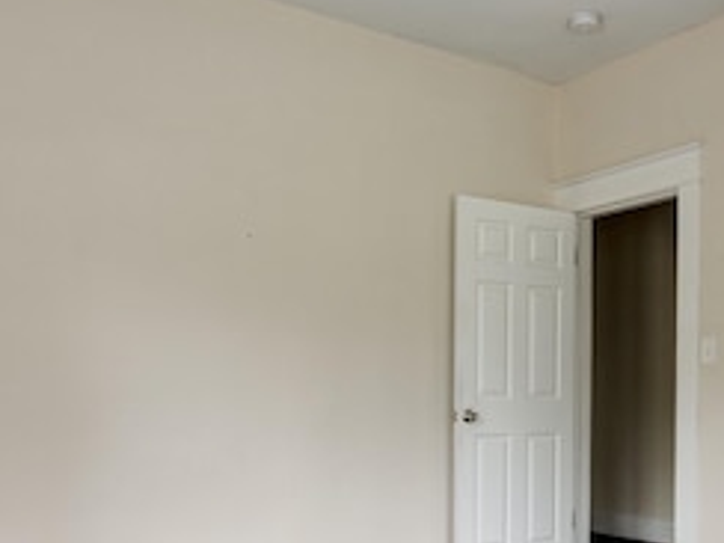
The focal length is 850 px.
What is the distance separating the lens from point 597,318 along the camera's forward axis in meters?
6.31

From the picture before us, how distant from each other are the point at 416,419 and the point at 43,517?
180 centimetres

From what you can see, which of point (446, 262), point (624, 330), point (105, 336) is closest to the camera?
point (105, 336)

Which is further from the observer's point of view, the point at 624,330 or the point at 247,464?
the point at 624,330

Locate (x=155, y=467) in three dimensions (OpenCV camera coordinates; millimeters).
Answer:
(-859, 858, 3753)

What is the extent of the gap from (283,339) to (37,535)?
1.32m

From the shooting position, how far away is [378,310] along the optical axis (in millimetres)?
4394

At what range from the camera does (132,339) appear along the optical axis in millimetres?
3776

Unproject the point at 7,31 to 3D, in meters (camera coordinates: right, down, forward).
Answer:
(-1.34, -0.90, 3.72)

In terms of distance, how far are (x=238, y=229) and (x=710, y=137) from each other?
2314 millimetres

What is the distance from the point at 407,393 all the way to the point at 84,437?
1.57m

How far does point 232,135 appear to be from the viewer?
4132 mm

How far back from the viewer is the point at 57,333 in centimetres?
364

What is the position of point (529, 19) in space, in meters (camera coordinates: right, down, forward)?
(0.85, -1.22, 4.27)

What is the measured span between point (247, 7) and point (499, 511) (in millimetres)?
2787

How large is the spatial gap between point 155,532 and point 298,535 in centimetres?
67

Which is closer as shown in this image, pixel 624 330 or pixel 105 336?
pixel 105 336

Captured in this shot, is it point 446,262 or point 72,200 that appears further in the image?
point 446,262

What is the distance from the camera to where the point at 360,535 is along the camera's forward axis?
420 cm

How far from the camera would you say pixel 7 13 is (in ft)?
12.2

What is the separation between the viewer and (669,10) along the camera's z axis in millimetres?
4059

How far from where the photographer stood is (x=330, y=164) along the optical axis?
4356mm

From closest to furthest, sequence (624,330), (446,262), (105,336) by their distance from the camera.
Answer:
(105,336)
(446,262)
(624,330)
